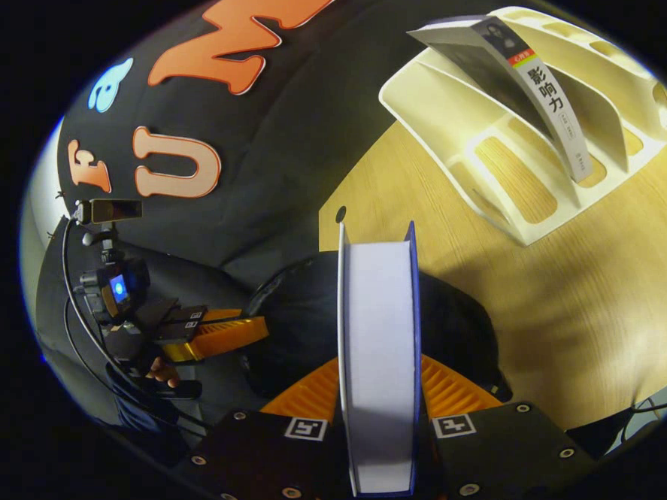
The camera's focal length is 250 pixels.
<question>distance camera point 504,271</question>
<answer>Approx. 9.2 in</answer>
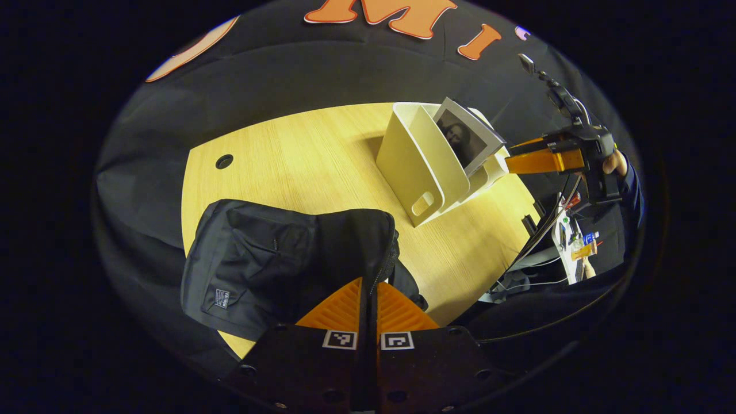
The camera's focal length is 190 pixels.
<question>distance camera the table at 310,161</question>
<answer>Approx. 17.6 in</answer>
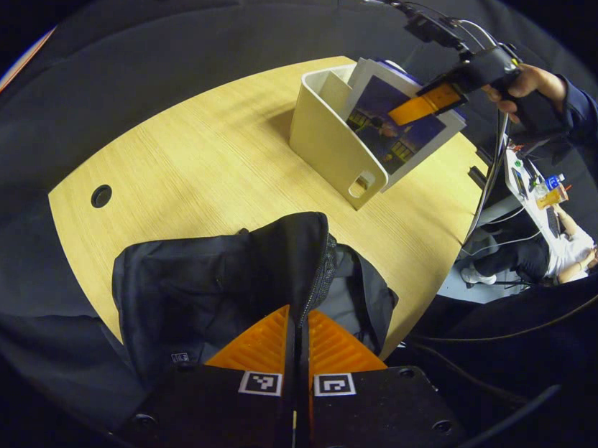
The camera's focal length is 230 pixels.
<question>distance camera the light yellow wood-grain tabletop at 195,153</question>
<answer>Approx. 17.3 in</answer>
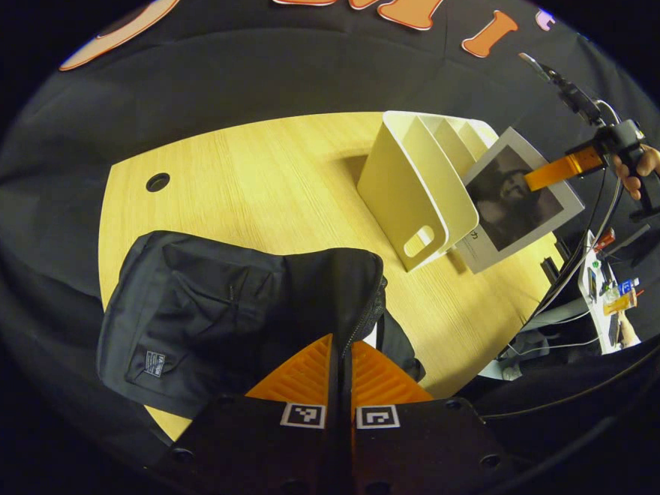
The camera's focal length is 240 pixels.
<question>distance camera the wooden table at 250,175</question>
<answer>Approx. 18.1 in</answer>
